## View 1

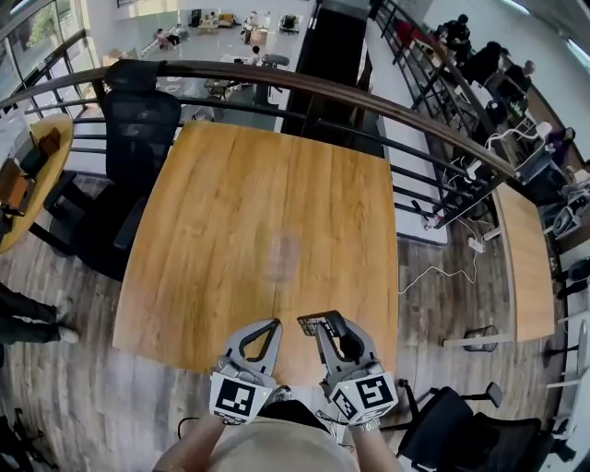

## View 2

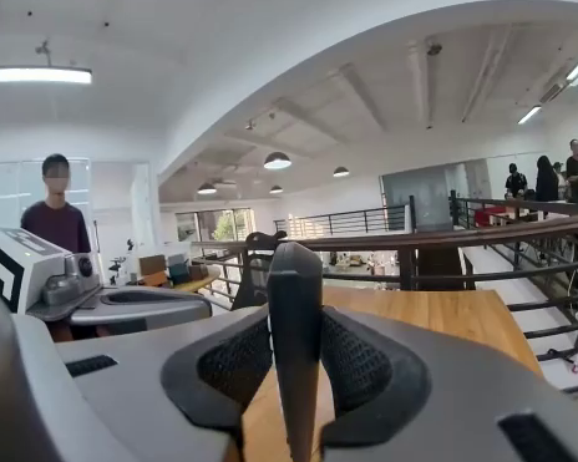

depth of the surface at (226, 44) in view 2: 5.4 feet
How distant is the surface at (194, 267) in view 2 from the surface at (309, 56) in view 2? 6.6 feet
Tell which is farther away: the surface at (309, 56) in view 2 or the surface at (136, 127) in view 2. The surface at (136, 127) in view 2
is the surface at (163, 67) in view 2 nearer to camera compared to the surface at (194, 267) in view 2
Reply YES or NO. NO
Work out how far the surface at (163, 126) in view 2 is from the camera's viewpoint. 10.0 feet
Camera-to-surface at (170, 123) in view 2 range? 9.2 feet
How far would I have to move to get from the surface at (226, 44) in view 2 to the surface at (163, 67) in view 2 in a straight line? 5.1 feet
